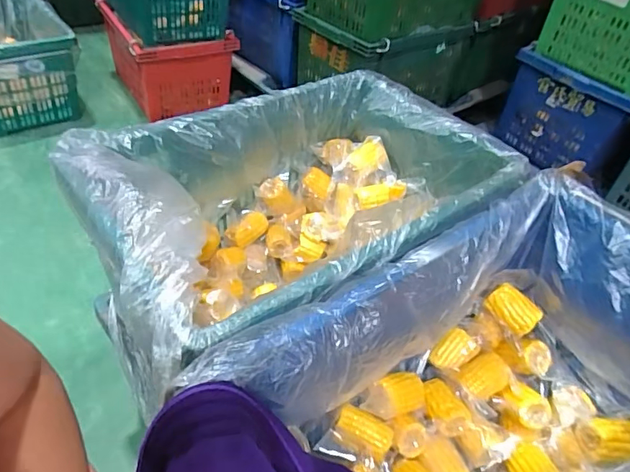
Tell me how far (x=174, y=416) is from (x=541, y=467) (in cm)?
47.6

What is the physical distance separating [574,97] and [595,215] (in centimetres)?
85.1

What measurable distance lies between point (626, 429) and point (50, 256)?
1170mm

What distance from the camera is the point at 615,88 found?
1.24 meters

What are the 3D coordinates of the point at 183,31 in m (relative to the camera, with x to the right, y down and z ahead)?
(-0.401, -0.625, 1.431)

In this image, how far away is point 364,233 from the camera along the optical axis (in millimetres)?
535

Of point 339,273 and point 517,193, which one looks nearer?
point 339,273

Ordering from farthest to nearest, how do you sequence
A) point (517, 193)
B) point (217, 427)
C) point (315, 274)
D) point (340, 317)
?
point (517, 193) > point (315, 274) > point (340, 317) > point (217, 427)

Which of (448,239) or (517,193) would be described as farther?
(517,193)

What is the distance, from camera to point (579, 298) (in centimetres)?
63.0

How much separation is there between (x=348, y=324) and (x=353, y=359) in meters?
0.03

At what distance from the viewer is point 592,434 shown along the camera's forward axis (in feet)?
2.10

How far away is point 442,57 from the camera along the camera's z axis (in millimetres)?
1539

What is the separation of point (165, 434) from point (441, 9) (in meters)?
1.41

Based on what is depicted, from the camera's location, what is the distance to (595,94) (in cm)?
128.6

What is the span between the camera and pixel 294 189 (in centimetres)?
89.8

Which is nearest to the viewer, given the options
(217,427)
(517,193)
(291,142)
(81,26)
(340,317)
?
(217,427)

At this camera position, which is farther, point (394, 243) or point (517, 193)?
point (517, 193)

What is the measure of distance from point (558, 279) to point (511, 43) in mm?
1408

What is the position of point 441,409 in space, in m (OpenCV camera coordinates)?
(0.165, 0.229, 0.645)

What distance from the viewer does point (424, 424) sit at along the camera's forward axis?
2.094 ft

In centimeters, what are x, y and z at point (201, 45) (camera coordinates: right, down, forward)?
(-35.0, -58.5, 144.5)

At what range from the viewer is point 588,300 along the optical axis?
0.62m
